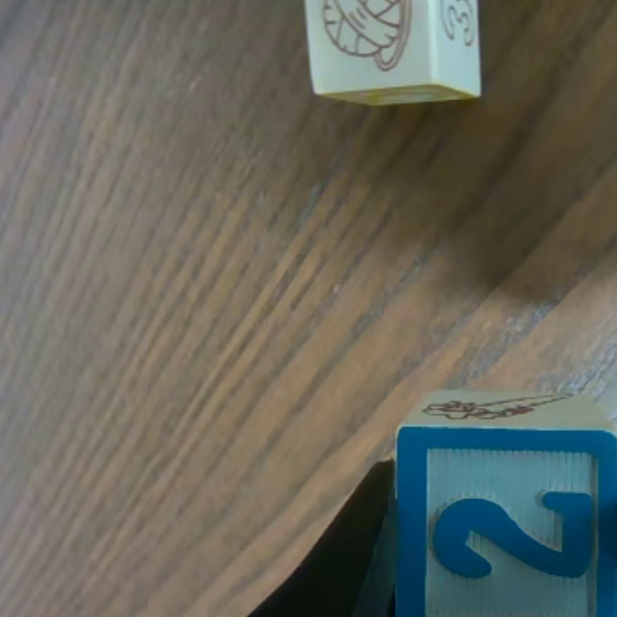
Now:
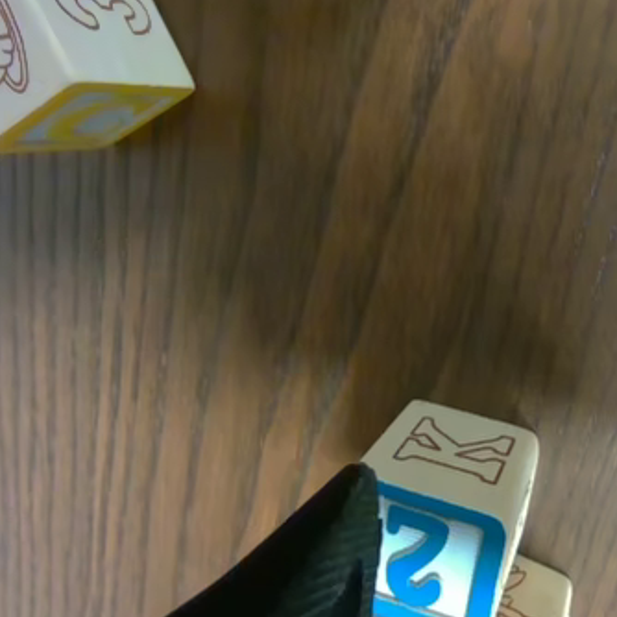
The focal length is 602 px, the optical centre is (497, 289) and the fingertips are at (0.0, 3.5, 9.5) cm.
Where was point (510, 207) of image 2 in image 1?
out of view
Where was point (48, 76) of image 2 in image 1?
[415, 70]
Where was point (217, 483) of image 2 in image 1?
[334, 402]
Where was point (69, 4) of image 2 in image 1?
[445, 15]
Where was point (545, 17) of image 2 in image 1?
out of view
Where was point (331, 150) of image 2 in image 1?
[572, 194]
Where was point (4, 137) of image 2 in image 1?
[345, 93]
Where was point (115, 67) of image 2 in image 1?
[452, 74]
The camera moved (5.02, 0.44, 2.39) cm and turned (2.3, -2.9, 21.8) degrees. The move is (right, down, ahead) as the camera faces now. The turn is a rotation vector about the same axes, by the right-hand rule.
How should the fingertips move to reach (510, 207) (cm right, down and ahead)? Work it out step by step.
Match in image 1: out of view, so can't triangulate
Estimated depth: about 11.6 cm
Right of the camera = (x - centre x) * depth / focal length = (510 - 497) * 11.6 / 602 = 0.3 cm
Down from the camera = (y - centre y) * depth / focal length = (207 - 289) * 11.6 / 602 = -1.6 cm
From the fingertips = (right, down, depth) - fingertips = (0.3, -1.6, 11.6) - (0.0, 3.5, 9.5) = (0.3, -5.1, 2.1) cm
Between the fingers? no
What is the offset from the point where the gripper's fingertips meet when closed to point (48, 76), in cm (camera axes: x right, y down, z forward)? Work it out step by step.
Match in image 1: (415, 70)
Lens distortion: small
Corrected for the turn = (415, 70) rotated by (-2.3, 2.9, -21.8) degrees = (377, 137)
Parallax in x = 377 - 48 = 329 px
Pixels from centre = 377 - 497 = -120 px
Depth = (focal length * move right - pixels from centre * move ahead) / parallax = (602 * 5.02 - (-120) * 2.39) / 329 = (3022.04 - (-286.8)) / 329 = 3308.84 / 329 = 10.1 cm
Right of the camera = (x - centre x) * depth / focal length = (48 - 497) * 10.1 / 602 = -7.5 cm
Down from the camera = (y - centre y) * depth / focal length = (76 - 289) * 10.1 / 602 = -3.6 cm
From the fingertips = (right, down, depth) - fingertips = (-7.5, -3.6, 10.1) - (0.0, 3.5, 9.5) = (-7.5, -7.1, 0.6) cm
Between the fingers? no
